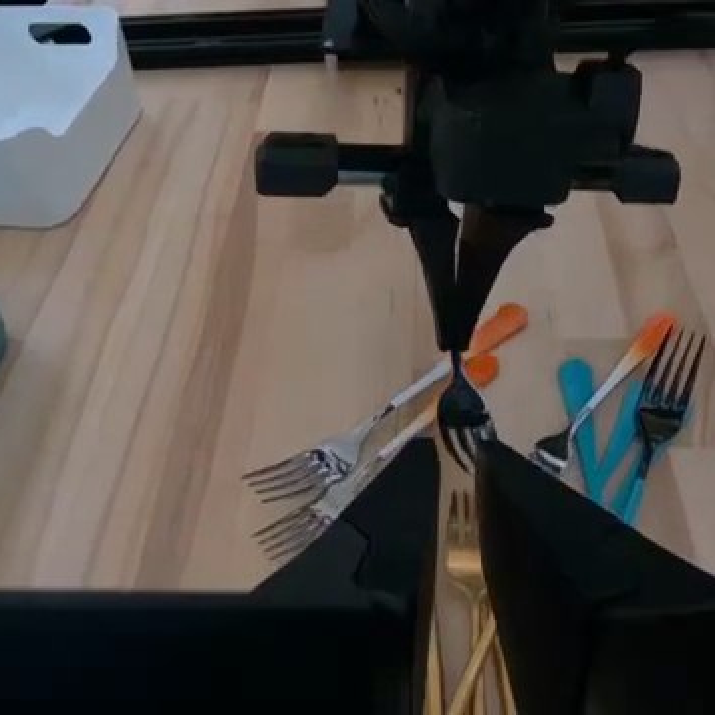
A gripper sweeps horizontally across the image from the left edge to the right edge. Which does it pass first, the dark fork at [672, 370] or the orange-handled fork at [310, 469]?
the orange-handled fork
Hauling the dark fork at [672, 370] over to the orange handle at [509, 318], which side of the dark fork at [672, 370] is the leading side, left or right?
left
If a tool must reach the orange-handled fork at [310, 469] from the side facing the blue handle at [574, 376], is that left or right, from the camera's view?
right
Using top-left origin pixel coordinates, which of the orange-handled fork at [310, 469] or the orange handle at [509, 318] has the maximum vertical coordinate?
the orange-handled fork
